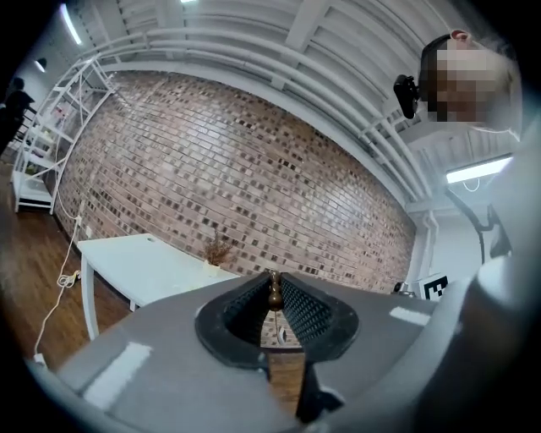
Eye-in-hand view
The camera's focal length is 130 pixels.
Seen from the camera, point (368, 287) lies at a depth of 51 inches.
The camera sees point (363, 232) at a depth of 51 inches.
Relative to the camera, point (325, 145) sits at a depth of 49 inches.
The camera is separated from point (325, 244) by 45 inches.
